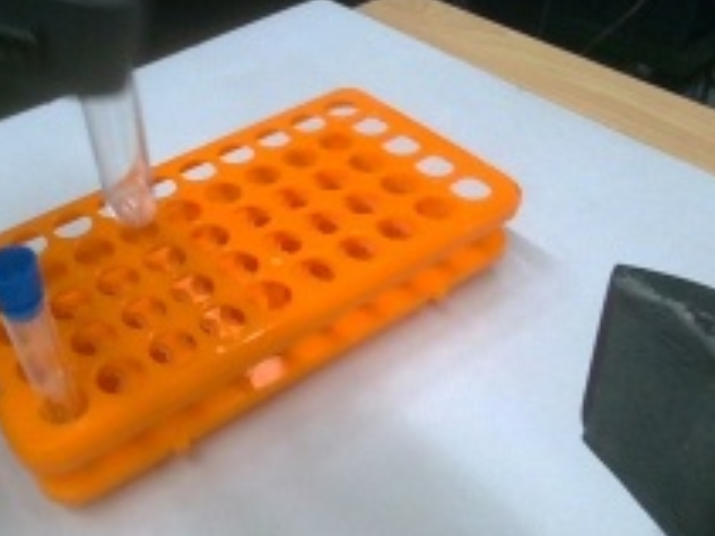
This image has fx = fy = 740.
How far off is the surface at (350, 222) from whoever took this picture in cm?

32.6

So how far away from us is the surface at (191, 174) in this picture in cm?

38.8

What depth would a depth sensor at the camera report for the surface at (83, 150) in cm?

44.3

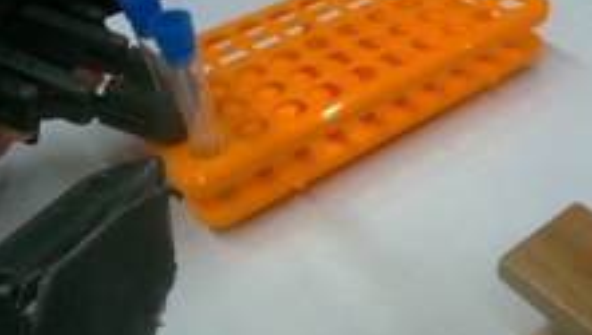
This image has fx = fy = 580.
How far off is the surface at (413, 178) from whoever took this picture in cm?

31.2

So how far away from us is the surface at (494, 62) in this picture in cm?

34.0

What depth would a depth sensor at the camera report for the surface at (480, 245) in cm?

27.1

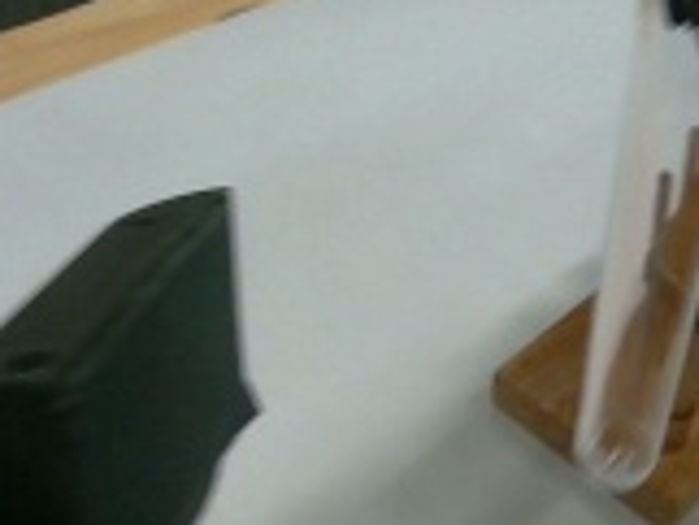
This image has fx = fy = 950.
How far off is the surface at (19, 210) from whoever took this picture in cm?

37.6

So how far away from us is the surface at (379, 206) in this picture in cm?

36.8

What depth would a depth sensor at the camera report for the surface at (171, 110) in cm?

42.3

